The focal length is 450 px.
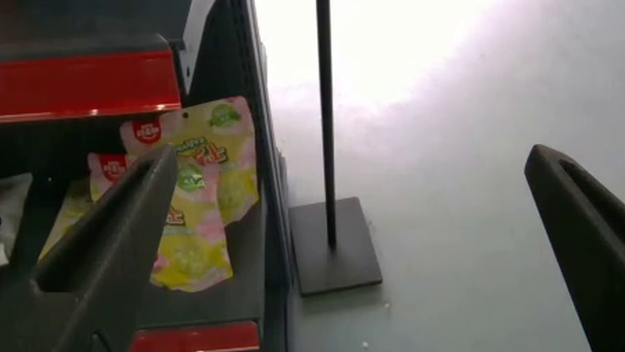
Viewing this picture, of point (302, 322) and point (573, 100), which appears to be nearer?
point (302, 322)

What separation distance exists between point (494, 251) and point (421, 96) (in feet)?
2.15

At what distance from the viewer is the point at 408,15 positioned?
2.01 m

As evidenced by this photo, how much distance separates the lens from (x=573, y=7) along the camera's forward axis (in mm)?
2072

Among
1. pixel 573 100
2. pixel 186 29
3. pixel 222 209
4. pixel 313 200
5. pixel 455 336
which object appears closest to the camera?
pixel 186 29

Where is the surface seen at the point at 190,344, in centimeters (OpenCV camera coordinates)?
(-16.5, 23.0, 62.4)

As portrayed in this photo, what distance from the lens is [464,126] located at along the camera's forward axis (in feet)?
5.26

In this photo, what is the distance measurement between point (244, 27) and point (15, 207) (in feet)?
1.57

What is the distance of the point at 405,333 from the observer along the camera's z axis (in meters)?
1.14

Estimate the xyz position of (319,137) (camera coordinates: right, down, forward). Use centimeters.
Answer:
(2.7, -12.8, 157.2)

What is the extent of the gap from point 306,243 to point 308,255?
3.6 cm

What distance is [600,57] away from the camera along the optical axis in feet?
6.14

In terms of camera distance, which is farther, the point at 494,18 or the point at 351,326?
the point at 494,18

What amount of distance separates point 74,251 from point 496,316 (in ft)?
4.10

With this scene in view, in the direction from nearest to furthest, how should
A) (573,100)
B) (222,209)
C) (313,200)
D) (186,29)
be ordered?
(186,29) < (222,209) < (313,200) < (573,100)

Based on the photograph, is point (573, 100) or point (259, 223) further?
point (573, 100)

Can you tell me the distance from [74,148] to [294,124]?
91.8cm

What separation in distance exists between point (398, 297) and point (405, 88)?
33.07 inches

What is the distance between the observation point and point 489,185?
144.2 centimetres

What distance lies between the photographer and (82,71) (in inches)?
11.97

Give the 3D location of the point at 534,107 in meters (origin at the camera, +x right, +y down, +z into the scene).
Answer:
(0.819, -0.251, 1.682)

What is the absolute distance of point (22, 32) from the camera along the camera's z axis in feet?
1.06

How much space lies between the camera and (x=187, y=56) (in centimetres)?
32.5
